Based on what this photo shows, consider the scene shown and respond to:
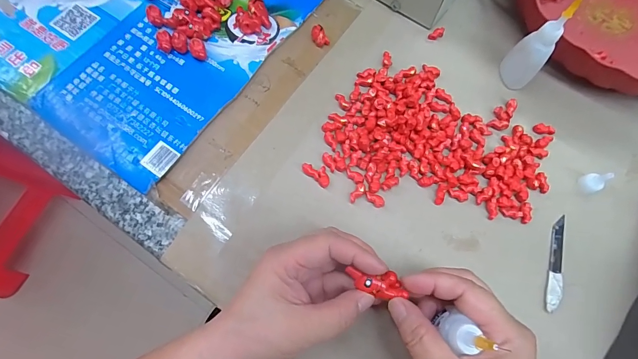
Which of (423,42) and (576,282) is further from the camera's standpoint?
(423,42)

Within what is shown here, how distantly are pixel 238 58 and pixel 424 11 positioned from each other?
196 mm

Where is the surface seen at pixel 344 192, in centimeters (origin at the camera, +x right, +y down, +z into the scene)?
(2.2, 1.1, 29.8)

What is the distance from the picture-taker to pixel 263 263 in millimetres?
224

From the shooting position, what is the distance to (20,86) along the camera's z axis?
0.322m

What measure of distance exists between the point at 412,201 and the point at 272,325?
15.7 cm

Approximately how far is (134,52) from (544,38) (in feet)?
1.220

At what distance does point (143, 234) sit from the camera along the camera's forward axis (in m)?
0.288

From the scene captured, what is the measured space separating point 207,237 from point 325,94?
0.169 metres

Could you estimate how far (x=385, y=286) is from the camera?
23.1 cm

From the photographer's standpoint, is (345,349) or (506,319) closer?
(506,319)

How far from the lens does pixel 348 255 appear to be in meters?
0.219

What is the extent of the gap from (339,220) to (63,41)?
31.7cm

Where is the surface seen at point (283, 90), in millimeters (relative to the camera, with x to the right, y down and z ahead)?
(-34, -85, 330)

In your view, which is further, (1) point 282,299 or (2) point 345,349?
(2) point 345,349

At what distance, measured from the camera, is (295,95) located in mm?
329

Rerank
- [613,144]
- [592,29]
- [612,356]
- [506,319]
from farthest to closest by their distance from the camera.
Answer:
[592,29]
[613,144]
[612,356]
[506,319]

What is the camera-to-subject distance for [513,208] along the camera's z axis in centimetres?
29.5

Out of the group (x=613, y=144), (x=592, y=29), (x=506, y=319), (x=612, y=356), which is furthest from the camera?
(x=592, y=29)

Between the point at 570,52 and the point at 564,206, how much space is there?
139 millimetres

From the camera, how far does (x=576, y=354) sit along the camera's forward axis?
261 mm

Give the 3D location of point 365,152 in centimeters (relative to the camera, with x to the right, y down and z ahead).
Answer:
(4.1, -2.4, 30.6)

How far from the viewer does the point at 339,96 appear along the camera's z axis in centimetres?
32.3
